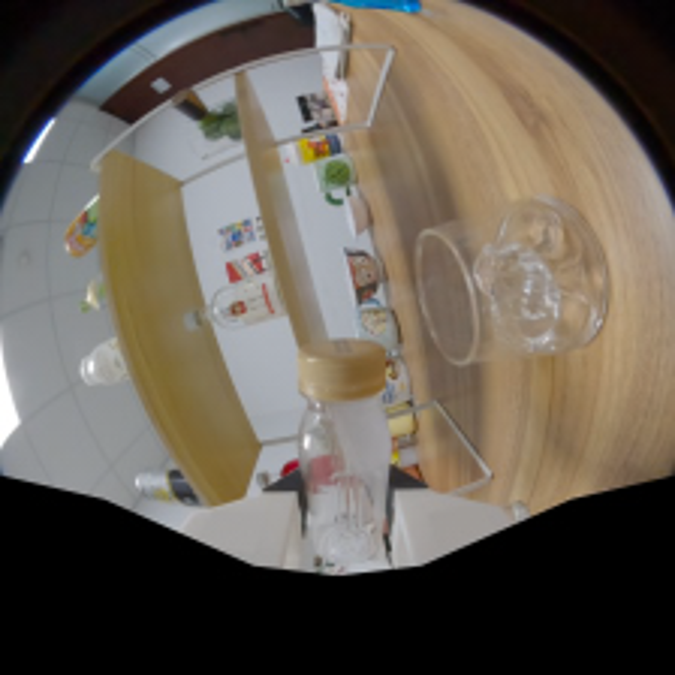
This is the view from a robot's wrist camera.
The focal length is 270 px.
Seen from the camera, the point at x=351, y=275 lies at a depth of 54 centimetres.
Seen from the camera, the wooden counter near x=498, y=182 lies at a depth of 12 centimetres.
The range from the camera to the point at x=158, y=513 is 107 centimetres.
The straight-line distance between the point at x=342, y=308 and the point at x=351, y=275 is 150 centimetres.
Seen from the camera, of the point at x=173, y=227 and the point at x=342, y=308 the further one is the point at x=342, y=308.
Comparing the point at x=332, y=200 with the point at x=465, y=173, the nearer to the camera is the point at x=465, y=173.
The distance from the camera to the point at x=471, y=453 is 29 centimetres.
